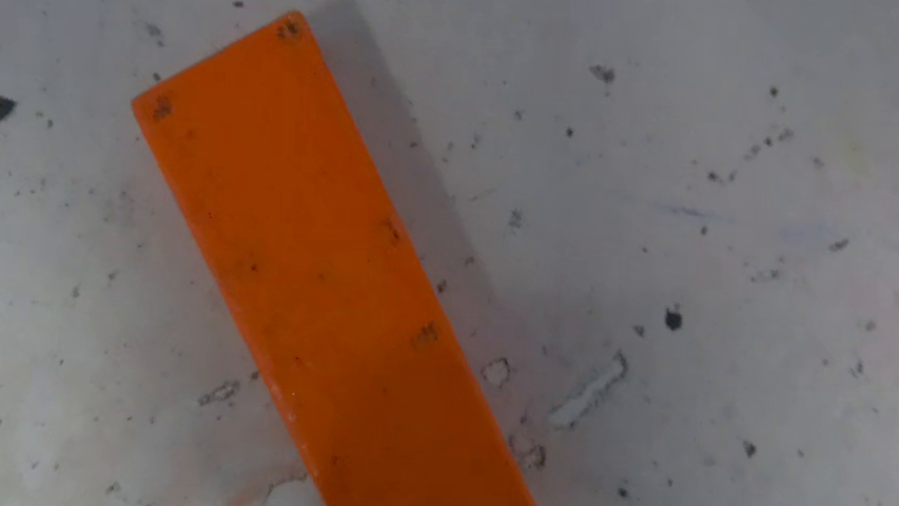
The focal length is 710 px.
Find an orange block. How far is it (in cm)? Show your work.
Position in the image: (253, 136)
Opposite edges: (261, 371), (432, 287)
Span in the image = √((432 − 261)² + (371 − 287)²) = 191 px
Actual span ≈ 2.8 cm
Depth = focal length × actual span ÷ span in the image = 710 × 2.8 ÷ 191 = 10.4 cm
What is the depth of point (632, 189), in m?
0.119
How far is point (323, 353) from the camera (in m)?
0.107
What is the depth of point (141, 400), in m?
0.119
